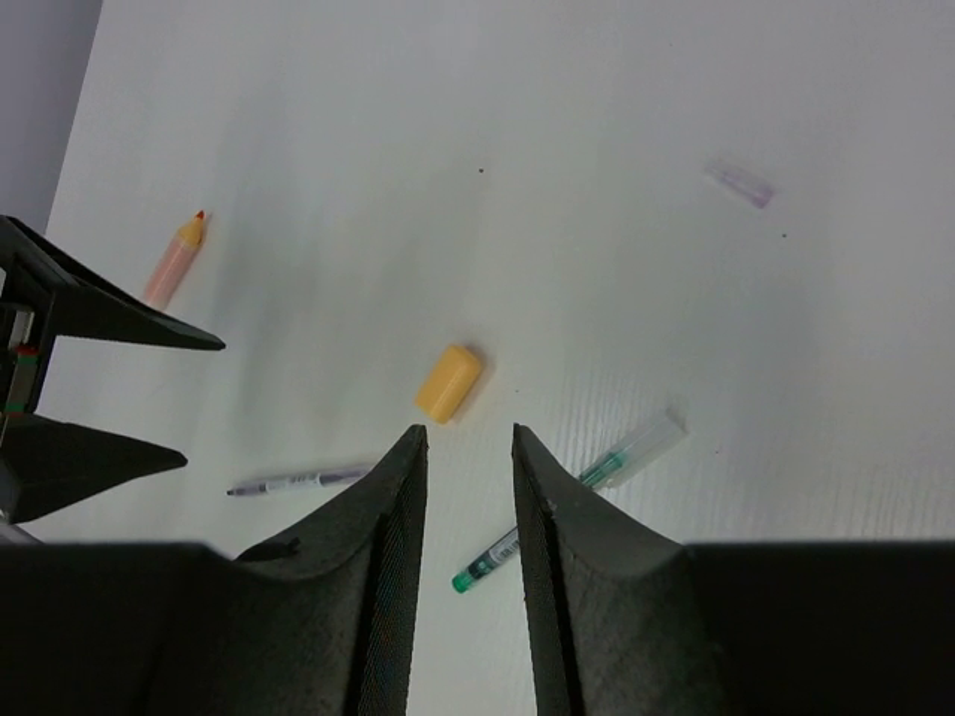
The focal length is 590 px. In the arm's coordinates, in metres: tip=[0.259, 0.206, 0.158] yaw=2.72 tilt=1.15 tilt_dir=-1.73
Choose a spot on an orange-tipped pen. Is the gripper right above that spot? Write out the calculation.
Orange-tipped pen: at (173, 258)
Spot straight below the gripper: (626, 459)
Gap right in the picture: about -0.353 m
Gap up in the picture: about 0.169 m
Picture right, in the arm's axes = (cos(yaw), sin(yaw)) = (cos(2.72), sin(2.72)) = (-0.912, 0.409)
Picture up, in the arm's axes = (-sin(yaw), cos(yaw)) = (-0.409, -0.912)
Move = gap right * picture right + gap up * picture up = -0.353 * (-0.912, 0.409) + 0.169 * (-0.409, -0.912) = (0.253, -0.299) m
Goal = tip + move = (0.259, 0.206) + (0.253, -0.299) = (0.512, -0.093) m
Length of the move = sqrt(0.253^2 + (-0.299)^2) = 0.392 m
Lined up (within 0.02 m)? 0.392 >= 0.02, so no
